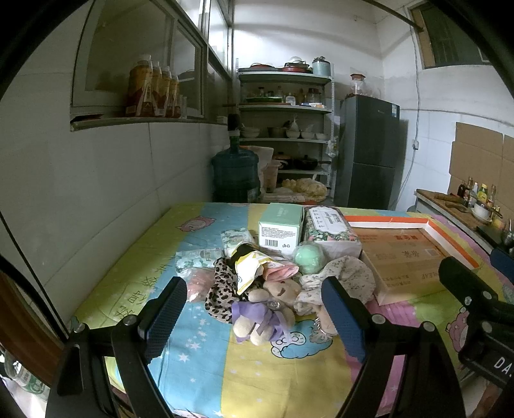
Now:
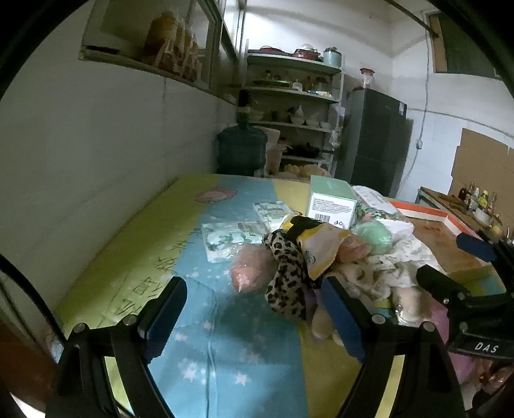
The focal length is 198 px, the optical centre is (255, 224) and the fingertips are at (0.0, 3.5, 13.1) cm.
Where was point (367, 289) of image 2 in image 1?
[290, 303]
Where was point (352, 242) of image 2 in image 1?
[276, 265]
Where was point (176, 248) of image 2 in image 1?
[159, 270]
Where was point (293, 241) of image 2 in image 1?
[230, 265]
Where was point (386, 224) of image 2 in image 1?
[327, 245]
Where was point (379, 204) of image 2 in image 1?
[327, 225]
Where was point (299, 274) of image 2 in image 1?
[230, 290]
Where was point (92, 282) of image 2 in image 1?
[100, 295]
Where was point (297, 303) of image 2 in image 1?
[227, 311]
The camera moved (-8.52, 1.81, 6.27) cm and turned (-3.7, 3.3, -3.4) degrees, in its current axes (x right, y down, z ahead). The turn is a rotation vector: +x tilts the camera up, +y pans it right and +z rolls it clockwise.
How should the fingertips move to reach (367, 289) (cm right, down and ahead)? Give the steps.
Same point in image 1: (290, 303)
Lens distortion: too large to triangulate
Estimated depth ≈ 15.9 cm
Right of the camera ≈ 10.7 cm
Down from the camera ≈ 6.2 cm
From the fingertips = (right, down, depth) − fingertips = (10.7, 6.2, 15.9) − (0.0, 3.5, 13.1) = (10.7, 2.7, 2.8) cm
Between the fingers? no
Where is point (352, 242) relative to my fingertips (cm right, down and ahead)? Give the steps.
Same point in image 1: (276, 265)
Lens distortion: too large to triangulate
Estimated depth ≈ 17.6 cm
Right of the camera ≈ 9.5 cm
Down from the camera ≈ 1.8 cm
From the fingertips = (right, down, depth) − fingertips = (9.5, 1.8, 17.6) − (0.0, 3.5, 13.1) = (9.5, -1.7, 4.5) cm
Between the fingers? no
